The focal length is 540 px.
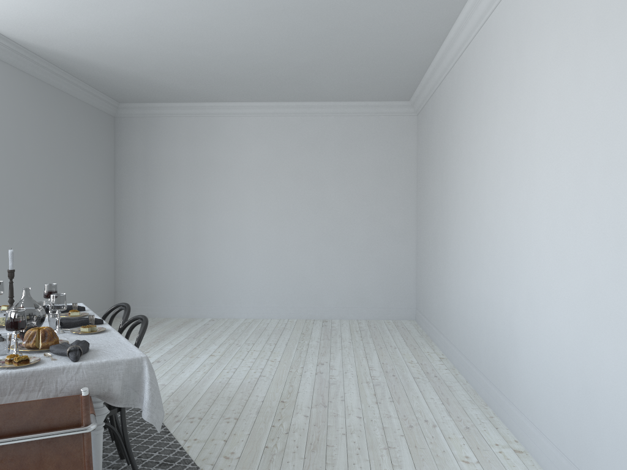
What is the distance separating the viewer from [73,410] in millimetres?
1984

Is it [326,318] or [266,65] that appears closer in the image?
[266,65]

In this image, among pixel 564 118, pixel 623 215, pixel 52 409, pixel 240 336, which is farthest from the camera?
pixel 240 336

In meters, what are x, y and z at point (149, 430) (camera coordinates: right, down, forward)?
(-1.14, 1.36, 3.79)

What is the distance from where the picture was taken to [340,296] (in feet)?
27.7

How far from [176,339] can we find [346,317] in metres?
2.74

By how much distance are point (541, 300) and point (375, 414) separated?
157 cm

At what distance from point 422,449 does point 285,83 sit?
204 inches

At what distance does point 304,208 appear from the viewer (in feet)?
27.7

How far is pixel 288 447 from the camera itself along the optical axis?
3.51m

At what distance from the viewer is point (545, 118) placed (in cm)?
325

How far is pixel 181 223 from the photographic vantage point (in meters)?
8.53

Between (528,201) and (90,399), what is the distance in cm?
281

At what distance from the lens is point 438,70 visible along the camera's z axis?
20.6ft

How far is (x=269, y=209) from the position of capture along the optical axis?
334 inches

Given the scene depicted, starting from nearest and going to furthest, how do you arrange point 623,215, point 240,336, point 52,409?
point 52,409, point 623,215, point 240,336

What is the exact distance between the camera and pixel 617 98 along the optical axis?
7.96ft

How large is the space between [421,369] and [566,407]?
2561 millimetres

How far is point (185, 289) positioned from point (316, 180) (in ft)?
8.80

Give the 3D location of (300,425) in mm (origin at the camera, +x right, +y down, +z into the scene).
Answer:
(-90, 1369, 3899)

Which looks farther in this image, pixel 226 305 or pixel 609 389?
pixel 226 305

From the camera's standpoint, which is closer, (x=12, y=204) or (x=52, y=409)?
(x=52, y=409)

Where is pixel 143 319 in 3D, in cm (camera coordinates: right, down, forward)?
(-97, 48, 311)
